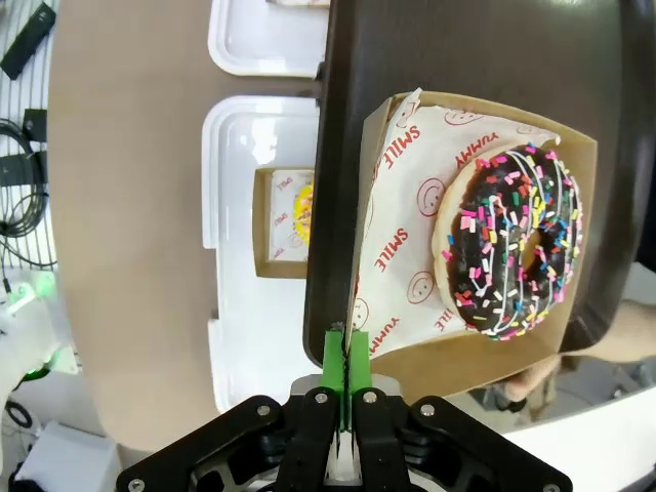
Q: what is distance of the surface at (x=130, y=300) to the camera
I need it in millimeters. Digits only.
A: 472
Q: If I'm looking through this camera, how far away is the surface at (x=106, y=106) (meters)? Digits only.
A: 0.388
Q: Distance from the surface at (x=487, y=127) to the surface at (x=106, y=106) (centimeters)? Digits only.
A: 44.0
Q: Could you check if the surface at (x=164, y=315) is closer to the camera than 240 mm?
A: No.
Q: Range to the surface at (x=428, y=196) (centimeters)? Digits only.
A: 18.1
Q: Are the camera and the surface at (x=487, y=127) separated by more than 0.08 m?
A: Yes.
